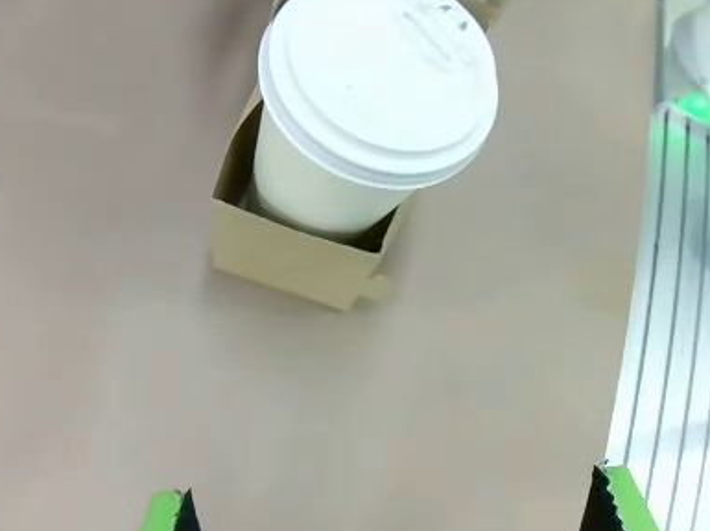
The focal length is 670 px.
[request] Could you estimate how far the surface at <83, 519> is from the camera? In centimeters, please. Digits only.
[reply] 32.6
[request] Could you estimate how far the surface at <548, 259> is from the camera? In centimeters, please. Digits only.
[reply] 42.9
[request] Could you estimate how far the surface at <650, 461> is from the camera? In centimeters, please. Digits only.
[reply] 54.2
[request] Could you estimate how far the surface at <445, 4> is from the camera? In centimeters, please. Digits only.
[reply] 24.7
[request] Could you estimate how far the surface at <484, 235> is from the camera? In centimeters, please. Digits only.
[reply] 42.6
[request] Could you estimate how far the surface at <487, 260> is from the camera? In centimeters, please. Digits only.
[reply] 42.0
